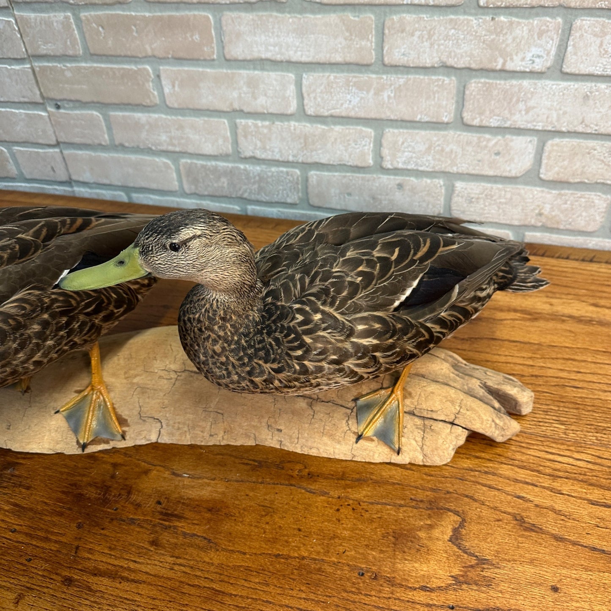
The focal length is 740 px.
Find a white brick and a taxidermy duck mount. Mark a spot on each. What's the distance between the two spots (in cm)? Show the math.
White brick: at (470, 42), depth ≈ 82.0 cm
Taxidermy duck mount: at (320, 297), depth ≈ 64.3 cm
Difference across the image ≈ 33.1 cm
Depth difference = 82.0 − 64.3 = 17.7 cm
Distance = √(difference across the image² + depth difference²) = √(33.1² + 17.7²) = 37.5 cm
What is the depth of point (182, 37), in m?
0.905
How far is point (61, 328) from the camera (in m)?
0.677
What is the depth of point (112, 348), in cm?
81.0
